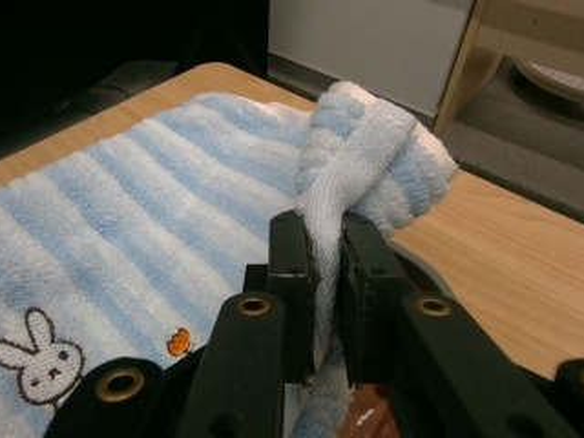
**Question:** From this vantage point, how far off is the spot at [17, 172], in meters? Reply in plain English.
**Answer:** The spot at [17, 172] has a depth from the camera of 0.33 m.

**Question:** The spot at [521, 181] is how far from the camera, in meters? Reply in plain English.
**Answer:** From the viewpoint of this photo, the spot at [521, 181] is 1.23 m away.

**Question:** Of the two, the spot at [508, 174] and the spot at [126, 354], which is closest to the camera? Reply in plain English.
**Answer:** Comparing the spot at [508, 174] and the spot at [126, 354], the smaller distance from the camera belongs to the spot at [126, 354].

**Question:** Estimate the distance between the camera and the spot at [93, 97]. Report lengths in meters. Reply in plain English.
**Answer:** From where the picture was taken, the spot at [93, 97] is about 1.44 m away.

**Question:** What's the range from the camera to the spot at [61, 77], in meters? Reply in plain English.
**Answer:** Looking through the camera, the spot at [61, 77] is about 1.29 m away.

**Question:** What's the depth of the spot at [165, 183] in this frame, in meters? Reply in plain English.
**Answer:** The depth of the spot at [165, 183] is 0.16 m.

**Question:** How far is the spot at [17, 172] from the spot at [165, 183], in meters? Reply in plain English.
**Answer:** The distance from the spot at [17, 172] to the spot at [165, 183] is 0.25 m.

